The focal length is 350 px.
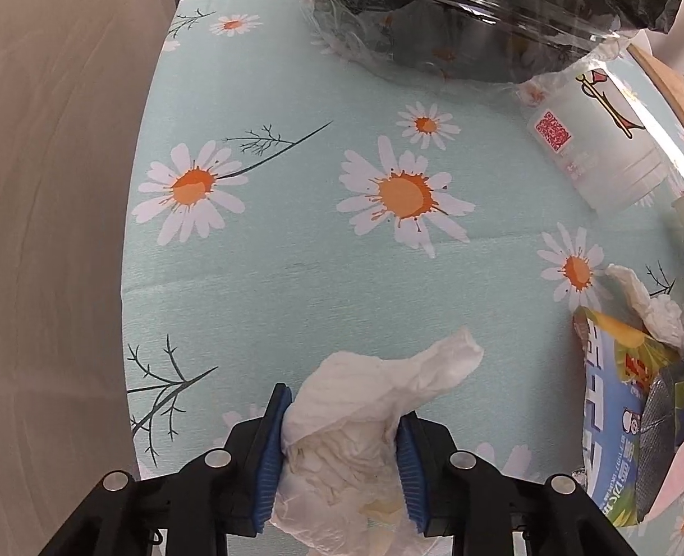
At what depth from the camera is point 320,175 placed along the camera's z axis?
0.162 metres

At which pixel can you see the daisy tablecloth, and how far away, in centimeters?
[282,257], 14.8 centimeters

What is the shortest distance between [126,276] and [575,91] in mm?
241

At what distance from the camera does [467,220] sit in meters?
0.160

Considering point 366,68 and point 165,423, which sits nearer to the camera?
point 165,423

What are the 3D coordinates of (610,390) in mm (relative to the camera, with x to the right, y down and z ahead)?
(110, 42, 103)

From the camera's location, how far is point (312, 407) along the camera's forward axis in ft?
0.315

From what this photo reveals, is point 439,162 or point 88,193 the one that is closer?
point 439,162

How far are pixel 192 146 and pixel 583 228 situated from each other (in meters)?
0.225

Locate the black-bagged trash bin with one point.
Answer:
(480,11)

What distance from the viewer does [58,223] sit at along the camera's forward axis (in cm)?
31.9

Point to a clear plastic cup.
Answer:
[597, 146]

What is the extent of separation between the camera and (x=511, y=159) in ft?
0.581

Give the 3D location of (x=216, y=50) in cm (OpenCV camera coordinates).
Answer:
(-8.8, -16.6, 19.7)

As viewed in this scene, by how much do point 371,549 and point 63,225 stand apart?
46.8 cm

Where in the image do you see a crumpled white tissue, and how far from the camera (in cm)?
(367, 403), 9.4 cm

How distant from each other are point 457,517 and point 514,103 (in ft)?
0.787

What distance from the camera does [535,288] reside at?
0.152m

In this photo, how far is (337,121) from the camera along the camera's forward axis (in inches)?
6.89

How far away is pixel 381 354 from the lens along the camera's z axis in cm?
13.7

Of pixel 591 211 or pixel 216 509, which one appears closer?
pixel 216 509
